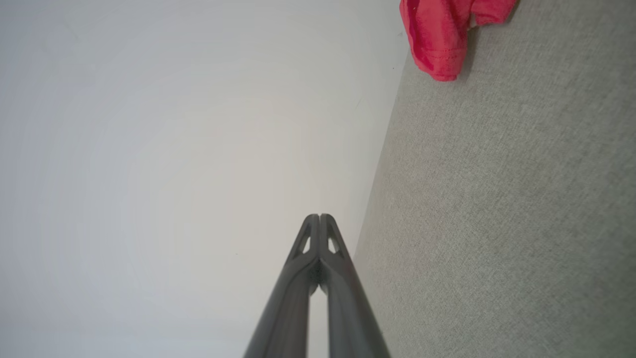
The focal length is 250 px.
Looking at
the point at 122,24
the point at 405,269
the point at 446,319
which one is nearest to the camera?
the point at 446,319

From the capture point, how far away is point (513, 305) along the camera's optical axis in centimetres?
13.8

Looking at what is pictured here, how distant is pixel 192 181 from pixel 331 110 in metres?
0.372

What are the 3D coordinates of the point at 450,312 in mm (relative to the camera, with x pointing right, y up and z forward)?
(104, -89, 187)

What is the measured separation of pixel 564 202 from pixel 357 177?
539 mm

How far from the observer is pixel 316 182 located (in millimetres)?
628

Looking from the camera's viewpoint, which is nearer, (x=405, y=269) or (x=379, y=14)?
(x=405, y=269)

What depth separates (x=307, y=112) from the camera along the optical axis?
56.4 centimetres

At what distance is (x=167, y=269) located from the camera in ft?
2.243

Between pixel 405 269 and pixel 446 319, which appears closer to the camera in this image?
pixel 446 319

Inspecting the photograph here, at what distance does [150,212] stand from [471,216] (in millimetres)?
687

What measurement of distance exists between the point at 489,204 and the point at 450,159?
5.3cm

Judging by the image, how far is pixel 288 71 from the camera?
515 mm

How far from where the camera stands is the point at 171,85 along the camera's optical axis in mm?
491

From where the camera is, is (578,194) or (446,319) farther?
(446,319)

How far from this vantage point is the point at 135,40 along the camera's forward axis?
45.4 centimetres

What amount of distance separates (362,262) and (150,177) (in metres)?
0.519

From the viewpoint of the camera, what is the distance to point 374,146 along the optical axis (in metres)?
0.622

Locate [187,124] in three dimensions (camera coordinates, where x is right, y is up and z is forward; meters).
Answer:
(-0.282, 0.159, 0.527)

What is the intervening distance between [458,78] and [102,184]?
729 mm

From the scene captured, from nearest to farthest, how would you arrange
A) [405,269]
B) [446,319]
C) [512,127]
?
[512,127] < [446,319] < [405,269]

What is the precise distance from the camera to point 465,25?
0.620 ft

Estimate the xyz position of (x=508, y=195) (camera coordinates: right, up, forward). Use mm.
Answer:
(115, 1, 145)
